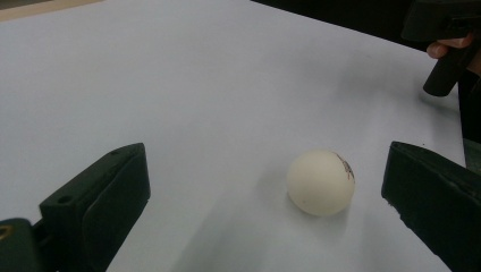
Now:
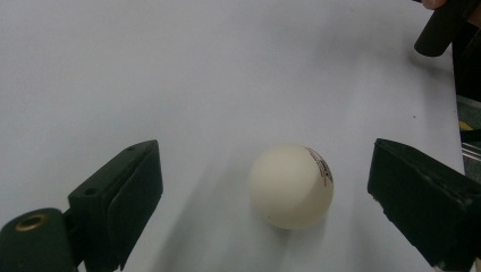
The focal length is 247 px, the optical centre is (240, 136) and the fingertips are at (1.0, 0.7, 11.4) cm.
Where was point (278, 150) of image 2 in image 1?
[311, 152]
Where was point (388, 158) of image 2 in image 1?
[405, 161]
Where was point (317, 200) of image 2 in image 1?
[342, 189]
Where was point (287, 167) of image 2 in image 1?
[318, 163]
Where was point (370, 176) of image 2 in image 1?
[384, 180]
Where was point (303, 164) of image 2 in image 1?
[331, 162]
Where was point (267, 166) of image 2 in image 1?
[301, 165]
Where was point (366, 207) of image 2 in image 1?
[381, 211]
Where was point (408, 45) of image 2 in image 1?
[418, 87]
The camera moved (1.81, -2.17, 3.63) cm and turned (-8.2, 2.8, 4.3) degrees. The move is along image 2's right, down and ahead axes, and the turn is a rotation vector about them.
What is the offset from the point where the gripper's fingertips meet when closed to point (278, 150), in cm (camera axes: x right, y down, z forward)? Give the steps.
Same point in image 1: (311, 152)
Lens distortion: small
Without the rotation = (311, 152) rotated by (8.2, -2.8, -4.3) degrees = (298, 112)
Disparity in y = 112 - 150 = -38 px
Pixels from centre = 112 - 136 = -24 px
Depth = (focal length * move down - pixels from centre * move ahead) / disparity = (247 * (-2.17) - (-24) * 3.63) / (-38) = (-535.99 - (-87.12)) / (-38) = -448.87 / (-38) = 11.8 cm
Right of the camera = (x - centre x) * depth / focal length = (278 - 240) * 11.8 / 247 = 1.8 cm
Down from the camera = (y - centre y) * depth / focal length = (150 - 136) * 11.8 / 247 = 0.7 cm
From the fingertips = (right, down, depth) - fingertips = (1.8, 0.7, 11.8) - (1.0, 0.7, 11.4) = (0.8, 0.0, 0.4) cm
Between the fingers? yes
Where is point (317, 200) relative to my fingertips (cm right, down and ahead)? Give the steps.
Same point in image 1: (342, 189)
Lens distortion: small
Without the rotation = (342, 189) rotated by (8.2, -2.8, -4.3) degrees = (329, 145)
Disparity in y = 145 - 200 = -55 px
Pixels from centre = 145 - 136 = 9 px
Depth = (focal length * move down - pixels from centre * move ahead) / disparity = (247 * (-2.17) - 9 * 3.63) / (-55) = (-535.99 - 32.67) / (-55) = -568.66 / (-55) = 10.3 cm
Right of the camera = (x - centre x) * depth / focal length = (317 - 240) * 10.3 / 247 = 3.2 cm
Down from the camera = (y - centre y) * depth / focal length = (200 - 136) * 10.3 / 247 = 2.7 cm
From the fingertips = (right, down, depth) - fingertips = (3.2, 2.7, 10.3) - (1.0, 0.7, 11.4) = (2.2, 2.0, -1.1) cm
Between the fingers? maybe
